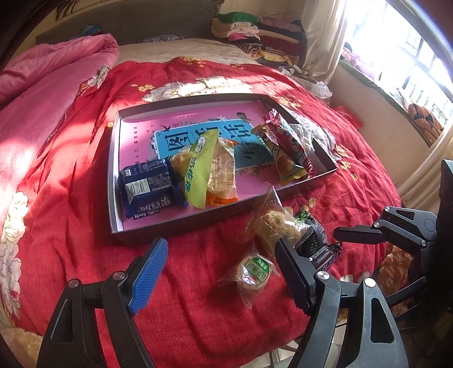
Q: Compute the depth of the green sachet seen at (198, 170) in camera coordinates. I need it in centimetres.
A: The camera is 16.9 centimetres from the green sachet seen at (198, 170).
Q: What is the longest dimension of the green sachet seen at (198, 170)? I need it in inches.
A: Around 3.1 inches, longest side.
